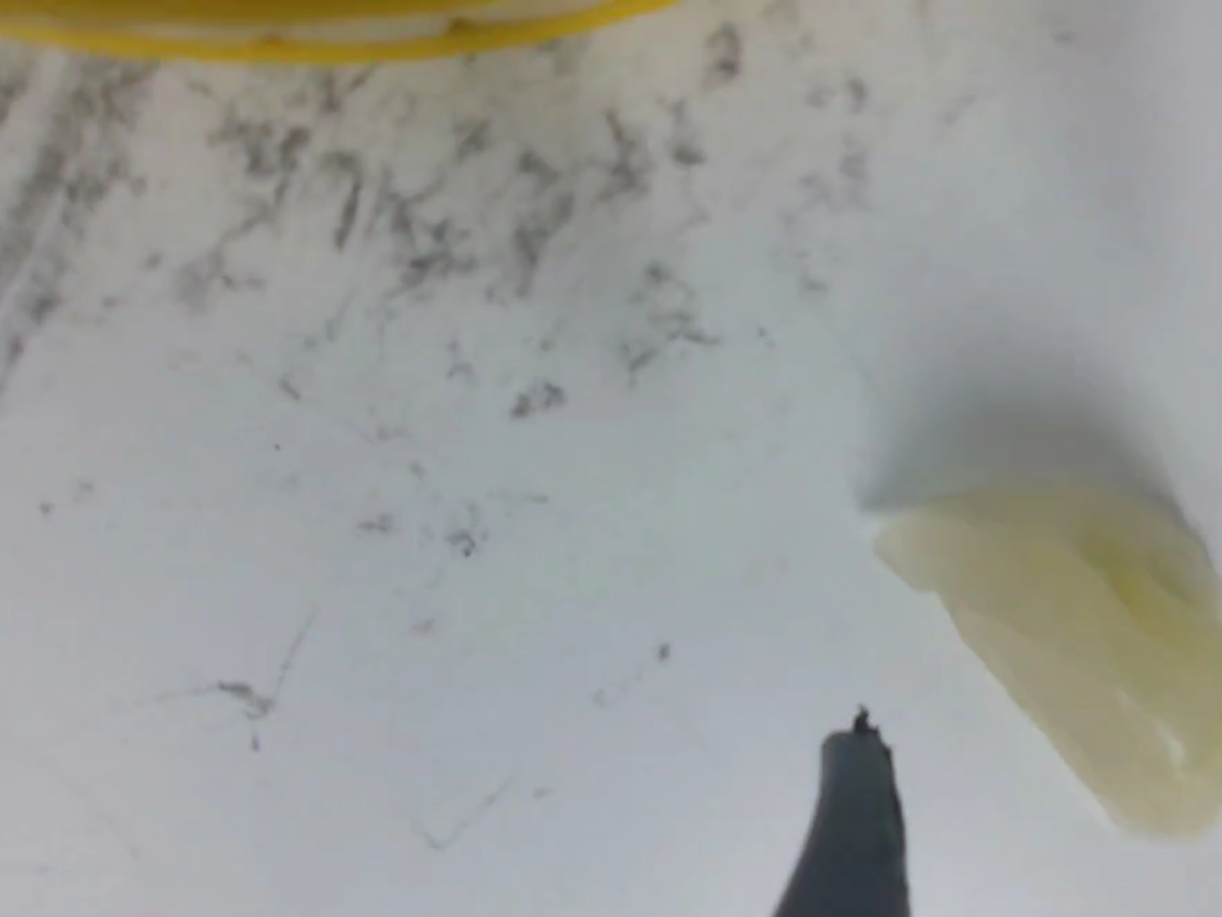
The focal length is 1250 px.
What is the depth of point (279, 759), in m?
0.160
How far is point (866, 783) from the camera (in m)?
0.101
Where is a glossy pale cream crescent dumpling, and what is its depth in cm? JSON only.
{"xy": [1067, 570], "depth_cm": 15.6}
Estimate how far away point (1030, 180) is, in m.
0.154
